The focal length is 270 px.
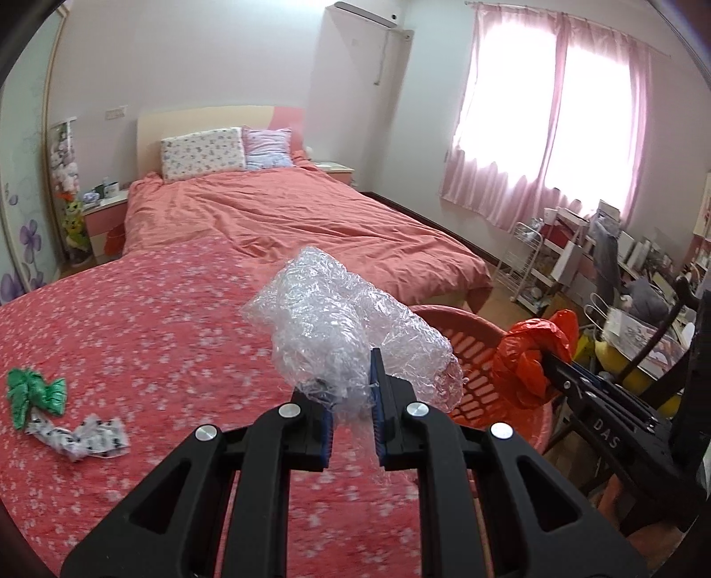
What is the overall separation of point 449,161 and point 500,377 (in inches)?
102.94

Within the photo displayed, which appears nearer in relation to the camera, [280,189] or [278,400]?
[278,400]

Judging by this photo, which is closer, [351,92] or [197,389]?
[197,389]

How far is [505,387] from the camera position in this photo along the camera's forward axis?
0.160m

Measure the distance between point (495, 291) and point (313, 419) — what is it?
2.138 meters

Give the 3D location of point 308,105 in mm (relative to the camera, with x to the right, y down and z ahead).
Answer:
(-442, -1766, 2166)

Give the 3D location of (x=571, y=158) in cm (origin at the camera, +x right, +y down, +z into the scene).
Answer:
(167.9, -102.3, 142.8)

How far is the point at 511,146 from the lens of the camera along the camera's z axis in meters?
1.802

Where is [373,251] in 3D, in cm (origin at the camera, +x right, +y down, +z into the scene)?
(6.9, -14.6, 101.5)

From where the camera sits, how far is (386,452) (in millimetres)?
63

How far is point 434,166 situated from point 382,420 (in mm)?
2874

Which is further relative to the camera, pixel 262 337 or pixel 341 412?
pixel 262 337

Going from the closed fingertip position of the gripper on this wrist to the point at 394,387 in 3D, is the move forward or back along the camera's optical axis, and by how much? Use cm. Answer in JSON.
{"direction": "back", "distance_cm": 4.3}

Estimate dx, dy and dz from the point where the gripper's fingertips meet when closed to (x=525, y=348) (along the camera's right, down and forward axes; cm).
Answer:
(12.0, 0.6, 3.2)

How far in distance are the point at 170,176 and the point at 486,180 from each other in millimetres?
2554

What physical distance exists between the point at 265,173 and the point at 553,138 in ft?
7.399

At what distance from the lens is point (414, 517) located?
154 mm

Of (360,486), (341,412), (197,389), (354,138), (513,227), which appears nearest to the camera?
(341,412)

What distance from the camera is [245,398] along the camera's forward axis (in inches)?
8.72

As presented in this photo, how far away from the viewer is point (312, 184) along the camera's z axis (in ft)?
5.705

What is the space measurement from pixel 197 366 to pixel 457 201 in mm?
2593

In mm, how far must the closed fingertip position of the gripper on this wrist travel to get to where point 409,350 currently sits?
28

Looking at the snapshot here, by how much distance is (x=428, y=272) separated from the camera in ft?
3.159

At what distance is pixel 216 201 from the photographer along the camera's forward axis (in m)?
1.306

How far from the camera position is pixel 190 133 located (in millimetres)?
1576

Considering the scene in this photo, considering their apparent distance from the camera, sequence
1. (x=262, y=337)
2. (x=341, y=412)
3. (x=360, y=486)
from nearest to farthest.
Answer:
1. (x=341, y=412)
2. (x=360, y=486)
3. (x=262, y=337)

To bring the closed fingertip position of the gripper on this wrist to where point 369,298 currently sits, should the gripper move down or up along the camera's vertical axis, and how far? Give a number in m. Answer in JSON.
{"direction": "up", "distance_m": 0.031}
